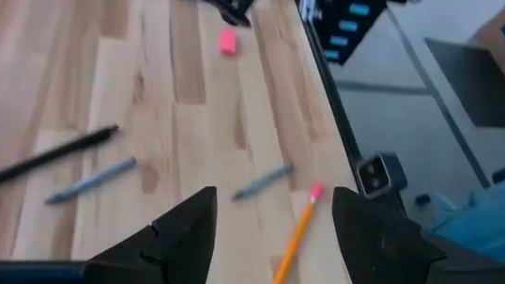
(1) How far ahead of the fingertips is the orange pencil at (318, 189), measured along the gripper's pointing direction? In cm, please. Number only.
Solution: 22.8
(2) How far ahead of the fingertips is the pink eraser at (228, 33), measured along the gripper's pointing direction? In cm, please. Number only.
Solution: 39.4
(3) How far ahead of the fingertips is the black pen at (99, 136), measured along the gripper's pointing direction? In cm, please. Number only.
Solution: 20.7
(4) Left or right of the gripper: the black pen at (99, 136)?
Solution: left
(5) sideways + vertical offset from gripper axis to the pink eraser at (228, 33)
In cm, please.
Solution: 4.8 left; 6.3 up
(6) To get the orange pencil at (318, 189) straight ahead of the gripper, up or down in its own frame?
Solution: down
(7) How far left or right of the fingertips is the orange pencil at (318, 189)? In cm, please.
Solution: 6.8 right
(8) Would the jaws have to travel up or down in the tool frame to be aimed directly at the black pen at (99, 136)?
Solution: down
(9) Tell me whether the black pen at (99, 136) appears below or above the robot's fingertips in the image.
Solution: above
